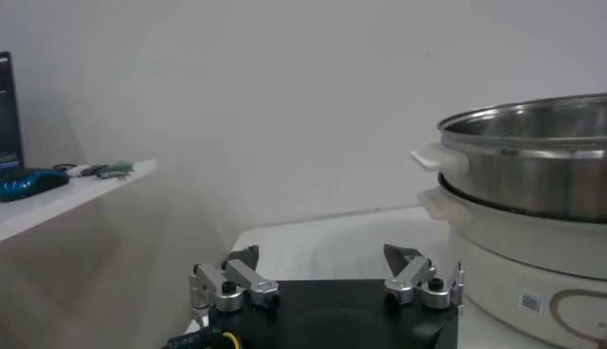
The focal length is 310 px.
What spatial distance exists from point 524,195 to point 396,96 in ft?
1.355

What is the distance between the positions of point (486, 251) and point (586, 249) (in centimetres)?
9.0

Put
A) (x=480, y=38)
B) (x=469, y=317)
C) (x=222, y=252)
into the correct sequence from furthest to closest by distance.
(x=222, y=252) > (x=480, y=38) > (x=469, y=317)

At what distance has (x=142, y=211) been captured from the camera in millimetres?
747

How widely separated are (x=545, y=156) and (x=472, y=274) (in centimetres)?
17.1

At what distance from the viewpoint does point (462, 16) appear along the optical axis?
23.60 inches

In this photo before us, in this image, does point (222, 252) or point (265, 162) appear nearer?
point (265, 162)

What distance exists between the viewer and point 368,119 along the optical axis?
2.178 ft

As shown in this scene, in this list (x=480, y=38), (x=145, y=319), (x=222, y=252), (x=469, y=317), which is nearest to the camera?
(x=469, y=317)

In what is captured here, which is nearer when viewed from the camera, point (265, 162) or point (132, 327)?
point (265, 162)

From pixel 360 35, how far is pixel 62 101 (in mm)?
658

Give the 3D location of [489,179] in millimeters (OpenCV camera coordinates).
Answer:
(181, 2, 306)

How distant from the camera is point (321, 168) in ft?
2.293

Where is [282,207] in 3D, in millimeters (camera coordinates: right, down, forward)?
(-57, 69, 729)

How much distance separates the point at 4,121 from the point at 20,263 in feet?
1.337

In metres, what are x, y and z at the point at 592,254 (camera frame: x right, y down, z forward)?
(0.239, 0.064, 0.258)

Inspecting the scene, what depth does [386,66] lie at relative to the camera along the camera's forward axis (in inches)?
24.87

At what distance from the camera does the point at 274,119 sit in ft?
2.202

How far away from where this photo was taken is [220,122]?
0.678m

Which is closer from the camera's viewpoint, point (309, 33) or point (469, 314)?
point (469, 314)

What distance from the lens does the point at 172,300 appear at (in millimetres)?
816

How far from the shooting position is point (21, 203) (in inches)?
16.34

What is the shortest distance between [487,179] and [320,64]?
16.90 inches
